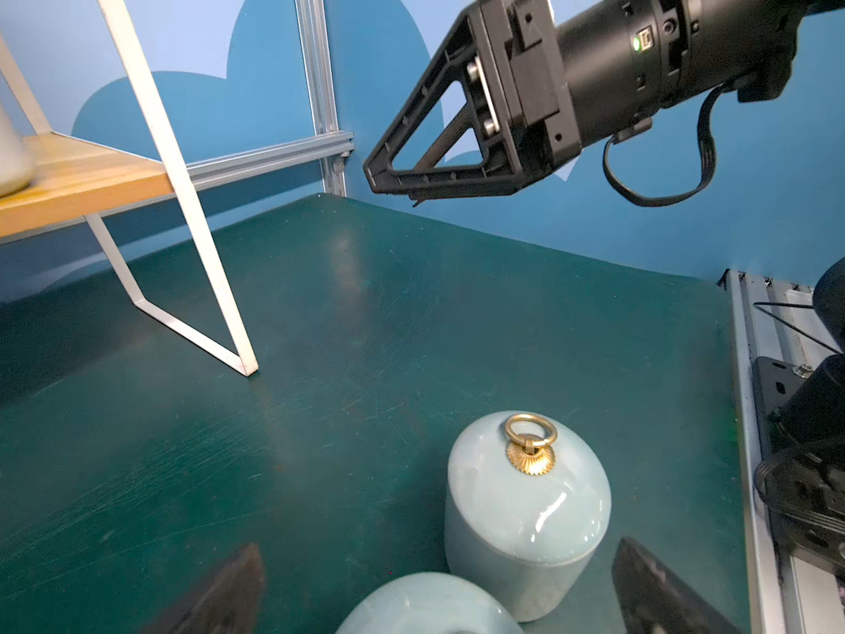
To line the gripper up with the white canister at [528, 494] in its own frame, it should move 3.9cm right and 3.2cm down.
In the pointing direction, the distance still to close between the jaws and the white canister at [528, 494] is 4.5cm.
